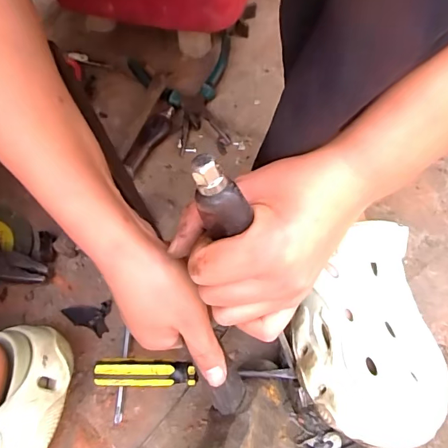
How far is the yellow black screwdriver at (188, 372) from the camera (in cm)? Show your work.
Edges: (93, 372), (295, 374)
True size across the line of sight ~ 16.4 cm
Size in the image = sqrt((295 - 93)**2 + (374 - 372)**2) = 202 px
Focal length ~ 430 px
Distance = focal length * true size / size in the image = 430 * 16.4 / 202 = 34.9 cm
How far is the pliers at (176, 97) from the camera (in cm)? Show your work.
Edges: (127, 60), (186, 140)
True size across the line of sight ~ 12.8 cm
Size in the image = sqrt((186 - 127)**2 + (140 - 60)**2) = 99 px
Distance = focal length * true size / size in the image = 430 * 12.8 / 99 = 55.6 cm
